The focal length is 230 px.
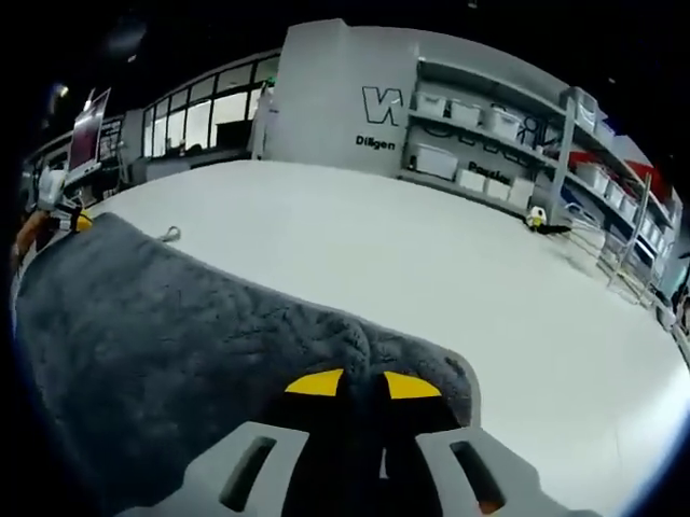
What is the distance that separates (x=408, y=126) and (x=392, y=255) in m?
2.40

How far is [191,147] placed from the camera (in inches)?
71.98

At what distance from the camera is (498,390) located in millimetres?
118

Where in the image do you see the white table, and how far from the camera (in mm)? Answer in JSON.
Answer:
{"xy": [431, 259], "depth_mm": 272}

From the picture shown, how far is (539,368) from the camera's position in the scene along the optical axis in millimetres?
133

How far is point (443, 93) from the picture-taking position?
177.0 centimetres

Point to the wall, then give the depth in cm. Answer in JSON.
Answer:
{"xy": [323, 97], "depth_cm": 207.9}

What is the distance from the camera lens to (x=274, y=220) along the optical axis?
0.30m

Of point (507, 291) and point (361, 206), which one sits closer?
point (507, 291)

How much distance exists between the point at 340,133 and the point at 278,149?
79.4 cm

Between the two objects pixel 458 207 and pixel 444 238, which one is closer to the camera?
pixel 444 238

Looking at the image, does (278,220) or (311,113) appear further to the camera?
(311,113)

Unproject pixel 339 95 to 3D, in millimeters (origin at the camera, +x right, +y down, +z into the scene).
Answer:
(-228, -2002, 2054)

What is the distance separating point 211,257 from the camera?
0.20 m

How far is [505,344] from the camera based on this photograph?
0.16 meters

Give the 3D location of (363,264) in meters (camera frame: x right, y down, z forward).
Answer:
(0.005, -0.005, 0.234)

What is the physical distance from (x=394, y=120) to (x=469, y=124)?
88.7 centimetres

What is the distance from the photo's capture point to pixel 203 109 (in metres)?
2.88

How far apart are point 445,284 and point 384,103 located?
2.58 m
